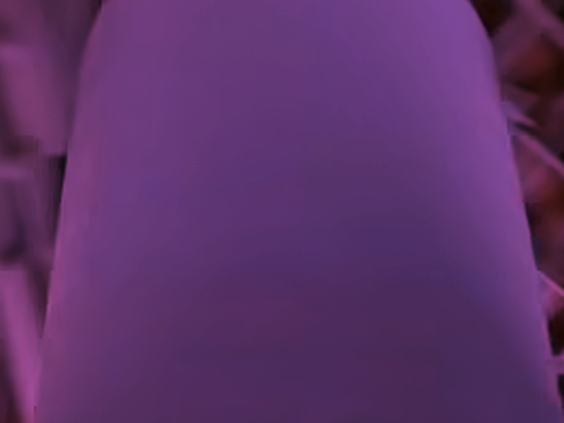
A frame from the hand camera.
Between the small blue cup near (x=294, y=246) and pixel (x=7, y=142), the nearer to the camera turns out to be the small blue cup near (x=294, y=246).
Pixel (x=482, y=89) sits 9.1 cm from the camera.
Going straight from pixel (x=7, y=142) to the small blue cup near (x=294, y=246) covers 18.7 cm.
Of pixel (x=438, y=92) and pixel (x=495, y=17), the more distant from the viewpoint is pixel (x=495, y=17).
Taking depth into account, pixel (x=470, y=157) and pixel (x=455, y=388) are 2.9 cm apart.
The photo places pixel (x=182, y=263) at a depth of 6.9 cm.
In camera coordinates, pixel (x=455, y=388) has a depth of 6.5 cm.
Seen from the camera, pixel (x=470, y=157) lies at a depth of 8.1 cm.
